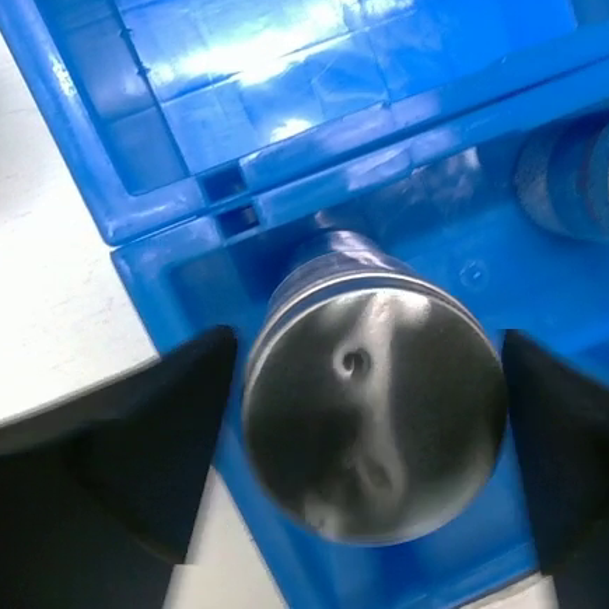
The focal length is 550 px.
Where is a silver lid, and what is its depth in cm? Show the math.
Pixel: (374, 405)
Opposite edges: (311, 527), (436, 289)
Apparent size = √((436 − 311)² + (527 − 289)²) = 269 px
Real size ≈ 5.6 cm
Depth = focal length × real size ÷ apparent size = 550 × 5.6 ÷ 269 = 11.4 cm
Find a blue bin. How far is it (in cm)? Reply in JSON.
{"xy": [247, 94], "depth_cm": 25.3}
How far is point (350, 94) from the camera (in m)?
0.261
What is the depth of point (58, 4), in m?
0.231
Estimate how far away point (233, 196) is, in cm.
15.5
